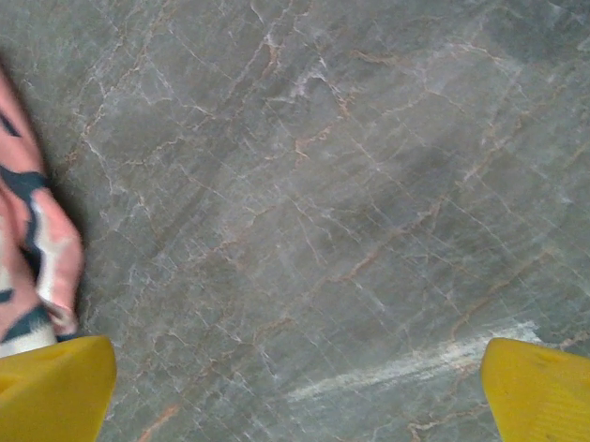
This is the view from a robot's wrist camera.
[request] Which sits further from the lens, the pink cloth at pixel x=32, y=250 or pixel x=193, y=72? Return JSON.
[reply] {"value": "pink cloth at pixel x=32, y=250"}
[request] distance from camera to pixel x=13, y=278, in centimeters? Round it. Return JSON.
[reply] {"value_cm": 23}
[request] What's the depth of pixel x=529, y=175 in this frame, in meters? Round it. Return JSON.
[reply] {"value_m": 0.16}
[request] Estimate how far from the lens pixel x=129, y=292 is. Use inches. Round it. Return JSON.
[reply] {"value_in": 10}
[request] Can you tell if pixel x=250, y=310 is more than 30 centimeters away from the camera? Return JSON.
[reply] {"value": false}
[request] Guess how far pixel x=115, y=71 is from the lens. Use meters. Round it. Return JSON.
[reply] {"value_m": 0.22}
